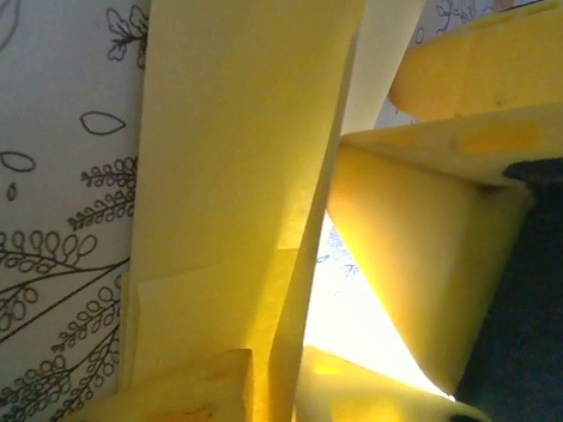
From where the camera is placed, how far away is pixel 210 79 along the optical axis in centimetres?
8.0

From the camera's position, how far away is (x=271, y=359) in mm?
99

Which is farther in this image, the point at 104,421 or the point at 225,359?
the point at 225,359

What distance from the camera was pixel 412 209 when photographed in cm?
6.4

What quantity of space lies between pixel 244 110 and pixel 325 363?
0.05 m

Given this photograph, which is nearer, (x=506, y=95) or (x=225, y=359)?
(x=225, y=359)

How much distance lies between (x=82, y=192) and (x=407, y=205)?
46 mm

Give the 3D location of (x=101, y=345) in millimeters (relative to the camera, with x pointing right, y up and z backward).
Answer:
(-29, -21, -73)

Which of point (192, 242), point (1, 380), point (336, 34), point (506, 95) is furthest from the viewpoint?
point (506, 95)

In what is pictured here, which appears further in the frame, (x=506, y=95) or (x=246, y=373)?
(x=506, y=95)

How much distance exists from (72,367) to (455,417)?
0.06 meters

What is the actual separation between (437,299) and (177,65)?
5.3 cm

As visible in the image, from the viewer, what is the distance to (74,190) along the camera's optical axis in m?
0.07

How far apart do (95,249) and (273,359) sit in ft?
0.15

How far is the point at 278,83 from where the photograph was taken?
3.68 inches

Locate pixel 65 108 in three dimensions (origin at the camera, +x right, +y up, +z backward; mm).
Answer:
(-30, 14, -62)

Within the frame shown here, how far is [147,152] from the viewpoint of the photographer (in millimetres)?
74

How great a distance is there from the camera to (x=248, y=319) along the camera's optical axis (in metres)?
0.10

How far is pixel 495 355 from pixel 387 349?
0.355 ft

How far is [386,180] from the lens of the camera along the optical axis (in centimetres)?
6.8

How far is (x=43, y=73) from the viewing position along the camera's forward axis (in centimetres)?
5.9

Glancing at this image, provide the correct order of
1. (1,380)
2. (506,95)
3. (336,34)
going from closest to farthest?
(1,380)
(336,34)
(506,95)

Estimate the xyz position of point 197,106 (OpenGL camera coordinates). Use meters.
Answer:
(-0.015, 0.018, -0.079)
